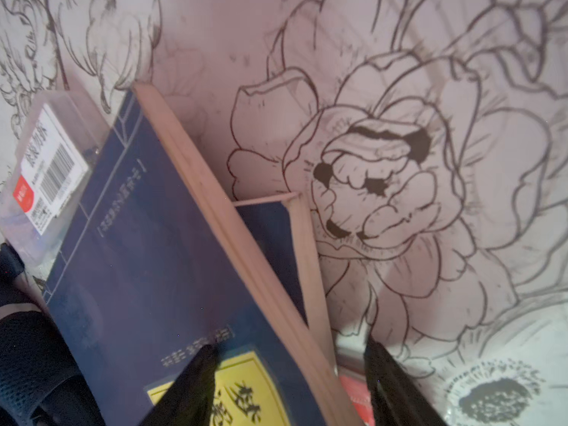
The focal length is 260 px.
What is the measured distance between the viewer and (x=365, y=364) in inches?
3.85

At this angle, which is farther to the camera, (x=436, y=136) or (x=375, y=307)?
(x=375, y=307)

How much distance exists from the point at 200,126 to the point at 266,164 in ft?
0.102

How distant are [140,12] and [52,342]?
10.18 inches

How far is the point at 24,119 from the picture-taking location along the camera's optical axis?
153 millimetres

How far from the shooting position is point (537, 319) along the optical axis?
0.072 metres

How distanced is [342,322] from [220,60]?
10.1 centimetres

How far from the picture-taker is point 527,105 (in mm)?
58

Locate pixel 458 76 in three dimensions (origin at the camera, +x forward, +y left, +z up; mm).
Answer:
(62, -43, 32)

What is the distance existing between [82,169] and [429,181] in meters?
0.135

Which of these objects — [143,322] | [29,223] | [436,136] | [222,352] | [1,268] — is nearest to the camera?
[436,136]

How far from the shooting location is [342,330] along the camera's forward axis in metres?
0.102

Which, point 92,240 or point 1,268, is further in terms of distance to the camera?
point 1,268

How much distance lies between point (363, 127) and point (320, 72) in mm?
20

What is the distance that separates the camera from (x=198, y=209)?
0.249 ft

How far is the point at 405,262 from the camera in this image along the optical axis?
8.3 cm

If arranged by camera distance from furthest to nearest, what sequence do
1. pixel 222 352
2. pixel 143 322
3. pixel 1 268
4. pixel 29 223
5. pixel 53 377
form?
pixel 1 268
pixel 53 377
pixel 29 223
pixel 143 322
pixel 222 352

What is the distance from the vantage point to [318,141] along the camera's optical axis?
8.2 centimetres

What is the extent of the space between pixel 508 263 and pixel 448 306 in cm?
2.1

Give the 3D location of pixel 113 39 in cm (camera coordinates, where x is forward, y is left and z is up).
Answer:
(10.5, 6.9, 6.5)

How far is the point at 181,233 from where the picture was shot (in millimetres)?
83

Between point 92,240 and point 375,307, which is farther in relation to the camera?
point 92,240

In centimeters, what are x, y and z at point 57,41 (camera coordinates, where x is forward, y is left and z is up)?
(11.9, 10.2, 7.3)
